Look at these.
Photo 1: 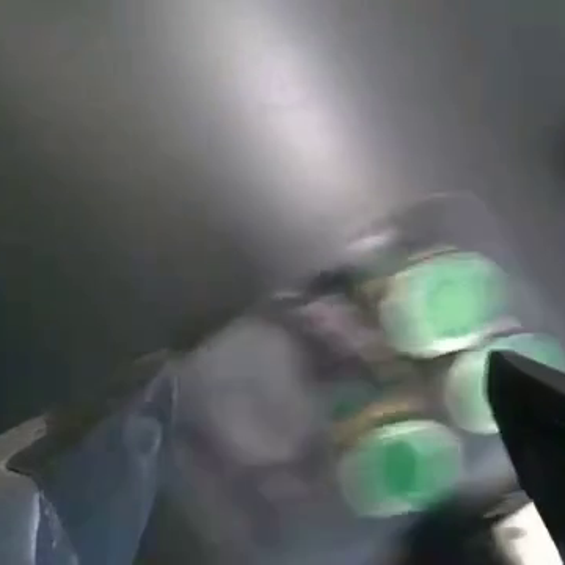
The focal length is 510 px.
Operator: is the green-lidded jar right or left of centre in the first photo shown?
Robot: Right.
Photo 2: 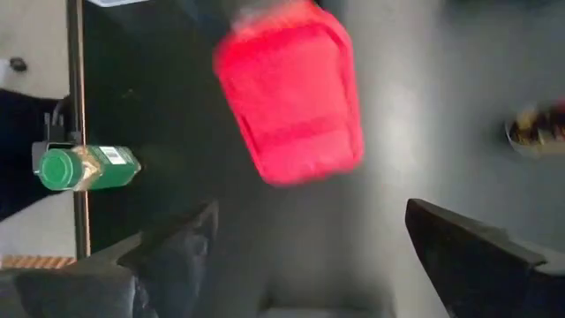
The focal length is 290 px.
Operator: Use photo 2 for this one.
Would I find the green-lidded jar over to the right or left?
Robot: Left.
